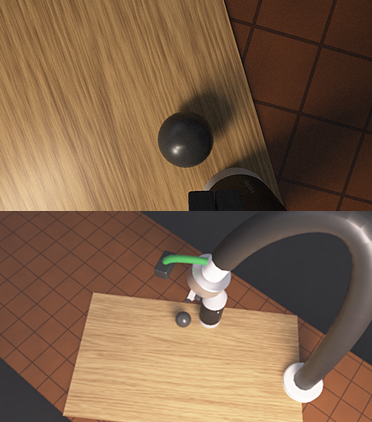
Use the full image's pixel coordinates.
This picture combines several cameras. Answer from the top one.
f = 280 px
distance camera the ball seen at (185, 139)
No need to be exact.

Roughly 18 centimeters from the viewpoint.

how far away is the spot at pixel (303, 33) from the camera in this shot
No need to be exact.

Looks like 21 centimeters.

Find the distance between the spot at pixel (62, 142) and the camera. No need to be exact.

Around 22 centimeters.

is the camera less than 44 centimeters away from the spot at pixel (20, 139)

Yes.

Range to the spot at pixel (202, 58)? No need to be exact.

About 21 centimeters from the camera.

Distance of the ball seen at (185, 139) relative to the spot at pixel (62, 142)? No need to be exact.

It comes to 10 centimeters.

